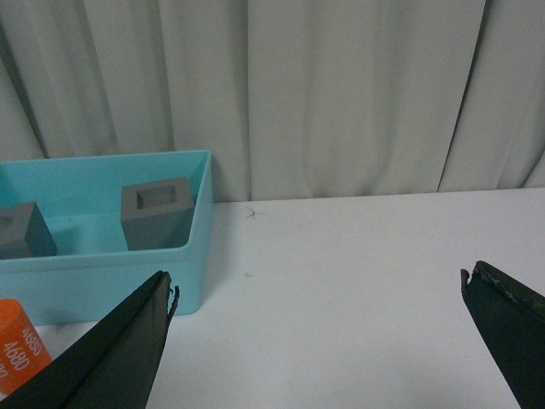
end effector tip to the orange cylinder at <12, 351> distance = 0.340 m
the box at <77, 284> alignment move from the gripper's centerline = left by 0.209 m / down by 0.198 m
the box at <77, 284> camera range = 0.372 m
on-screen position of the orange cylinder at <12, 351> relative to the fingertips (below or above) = below
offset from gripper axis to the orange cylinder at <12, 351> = left by 0.236 m / down by 0.209 m
